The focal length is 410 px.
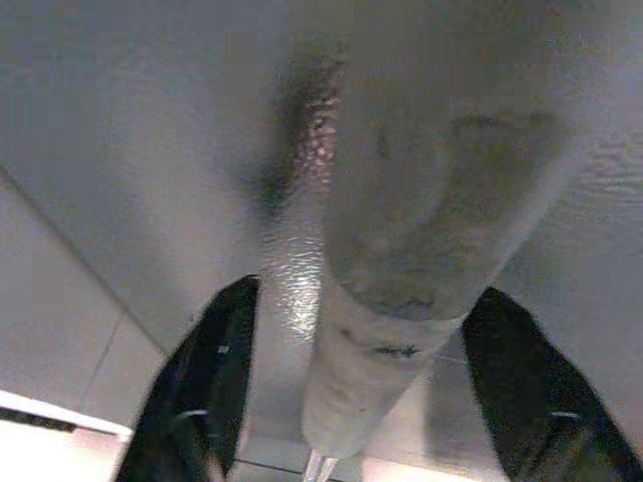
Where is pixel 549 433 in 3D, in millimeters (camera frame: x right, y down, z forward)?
(40, 35, 70)

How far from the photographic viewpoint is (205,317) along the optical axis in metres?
0.083

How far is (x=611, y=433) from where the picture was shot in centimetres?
6.5

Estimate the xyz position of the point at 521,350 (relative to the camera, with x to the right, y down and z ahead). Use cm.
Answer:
(4.0, 2.3, 8.0)

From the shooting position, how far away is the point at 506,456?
0.082 metres

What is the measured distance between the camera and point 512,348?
0.268ft

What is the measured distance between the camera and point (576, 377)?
0.241 ft

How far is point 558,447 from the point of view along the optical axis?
70 mm

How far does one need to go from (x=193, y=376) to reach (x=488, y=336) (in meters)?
0.060

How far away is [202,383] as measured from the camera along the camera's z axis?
70 millimetres

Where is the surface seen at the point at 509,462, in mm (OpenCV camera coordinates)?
(38, 46, 81)

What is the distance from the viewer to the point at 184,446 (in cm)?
6.6

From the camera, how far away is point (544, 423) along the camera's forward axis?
2.76 inches
